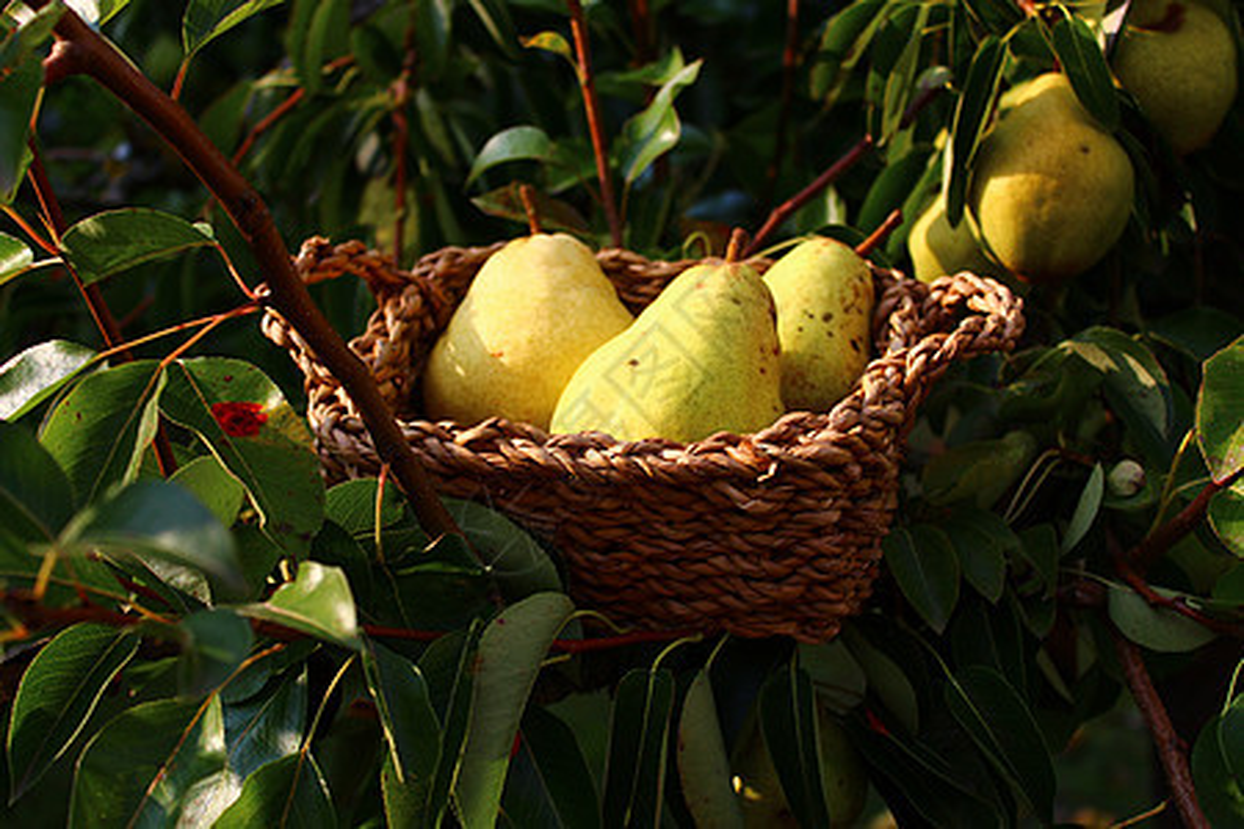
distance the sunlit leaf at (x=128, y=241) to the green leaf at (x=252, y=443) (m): 0.074
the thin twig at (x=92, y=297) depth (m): 0.672
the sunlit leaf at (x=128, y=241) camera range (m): 0.598
